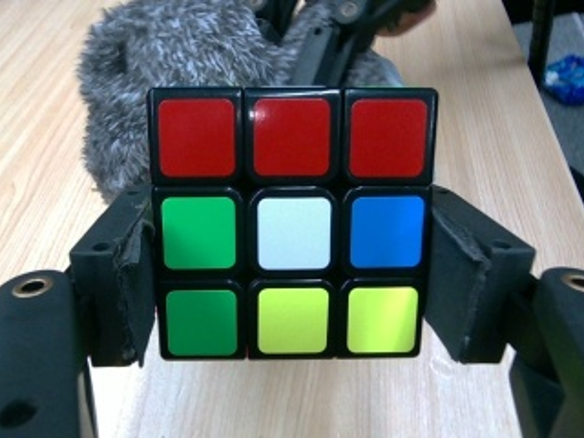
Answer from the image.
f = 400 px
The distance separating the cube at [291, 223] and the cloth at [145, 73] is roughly 0.080 m.
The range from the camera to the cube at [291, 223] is 0.086 m.
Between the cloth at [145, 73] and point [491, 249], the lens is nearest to point [491, 249].
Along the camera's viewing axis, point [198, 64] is 0.126 m out.
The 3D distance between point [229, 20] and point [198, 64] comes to 0.019 m.
